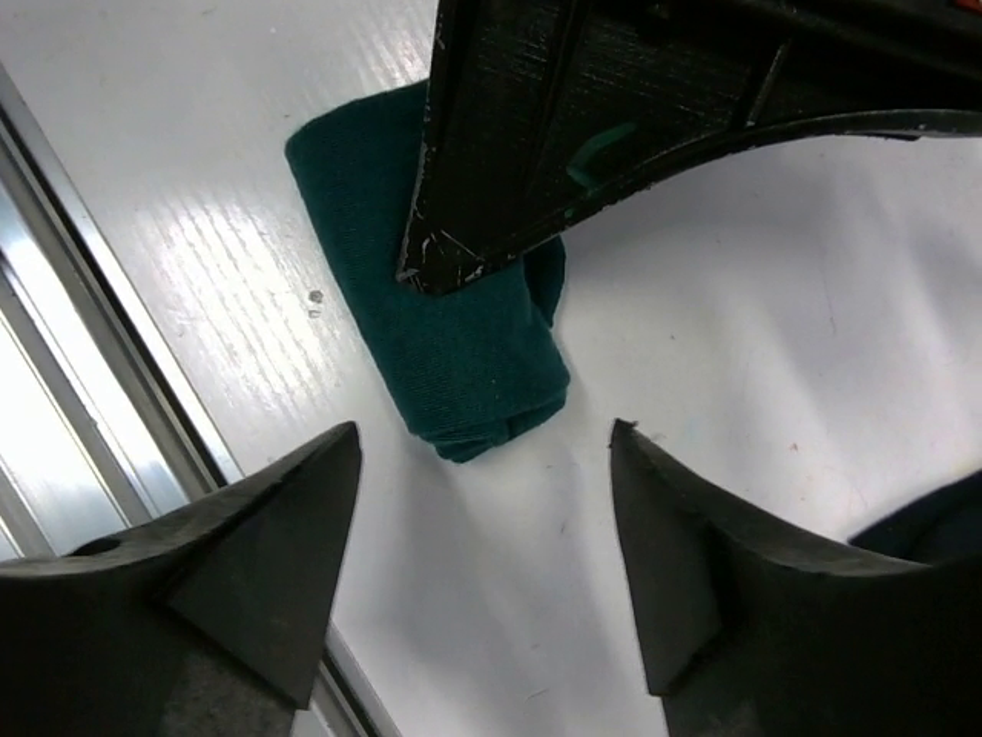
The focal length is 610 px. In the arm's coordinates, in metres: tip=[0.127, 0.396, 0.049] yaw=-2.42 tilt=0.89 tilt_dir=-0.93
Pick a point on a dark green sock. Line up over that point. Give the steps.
Dark green sock: pixel (468, 360)
Going straight down, the gripper lands at: (481, 439)
Error right in the image ≈ -0.003 m
Error up in the image ≈ 0.020 m
Image right, in the arm's axes = (cos(yaw), sin(yaw)) = (cos(-2.42), sin(-2.42)) = (-0.751, -0.661)
Image up, in the arm's axes = (-sin(yaw), cos(yaw)) = (0.661, -0.751)
Move = error right × image right + error up × image up = -0.003 × (-0.751, -0.661) + 0.020 × (0.661, -0.751) = (0.015, -0.013) m
Target = tip + move = (0.127, 0.396) + (0.015, -0.013) = (0.142, 0.383) m
Length of the move = √(0.015² + (-0.013)²) = 0.01985 m
Lined up to begin with (within 0.02 m)? 0.01985 < 0.02, so yes
